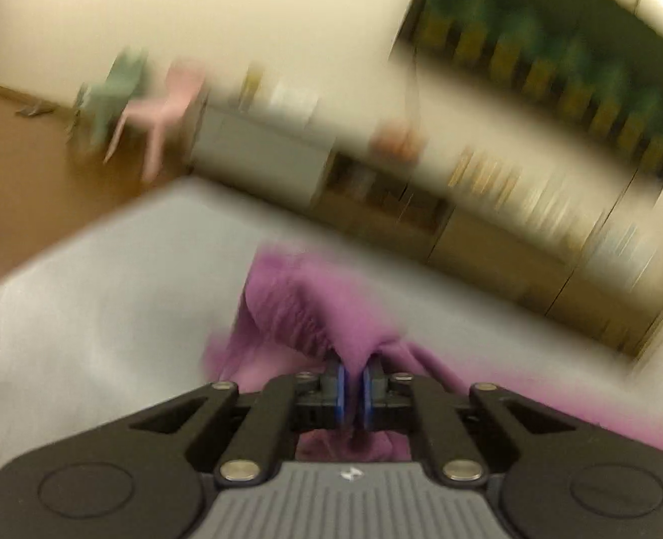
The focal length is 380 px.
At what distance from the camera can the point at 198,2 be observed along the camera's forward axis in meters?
1.509

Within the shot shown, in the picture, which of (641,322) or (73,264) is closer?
(73,264)

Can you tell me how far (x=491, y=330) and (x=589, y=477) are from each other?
477 mm

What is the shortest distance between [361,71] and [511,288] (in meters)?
1.126

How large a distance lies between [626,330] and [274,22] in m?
2.146

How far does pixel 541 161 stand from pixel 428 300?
1.353 m

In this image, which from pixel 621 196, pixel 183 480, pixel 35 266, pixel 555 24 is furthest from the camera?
pixel 621 196

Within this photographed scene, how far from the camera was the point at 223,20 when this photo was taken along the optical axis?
1.533m

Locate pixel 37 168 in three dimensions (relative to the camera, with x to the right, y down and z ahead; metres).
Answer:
(-1.377, -0.473, 1.311)

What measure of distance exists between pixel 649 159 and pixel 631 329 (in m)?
0.781

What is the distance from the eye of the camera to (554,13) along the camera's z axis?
1.085 metres

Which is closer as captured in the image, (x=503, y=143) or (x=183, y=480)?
(x=183, y=480)

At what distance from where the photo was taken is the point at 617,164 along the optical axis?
1.266 metres

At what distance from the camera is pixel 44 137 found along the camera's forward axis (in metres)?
1.603

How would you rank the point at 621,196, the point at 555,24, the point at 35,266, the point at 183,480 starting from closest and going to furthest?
the point at 183,480 < the point at 35,266 < the point at 555,24 < the point at 621,196

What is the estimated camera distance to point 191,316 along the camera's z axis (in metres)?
0.330

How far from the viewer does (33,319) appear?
245mm

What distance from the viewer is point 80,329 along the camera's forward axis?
0.262 m

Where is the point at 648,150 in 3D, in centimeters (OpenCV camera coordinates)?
(140.8, -54.8, 117.5)

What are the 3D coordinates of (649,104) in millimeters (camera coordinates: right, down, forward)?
(1385, -741, 1090)

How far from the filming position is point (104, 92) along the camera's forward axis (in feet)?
4.956

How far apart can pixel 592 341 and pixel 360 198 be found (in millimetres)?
1206

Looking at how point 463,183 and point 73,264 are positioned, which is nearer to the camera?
point 73,264
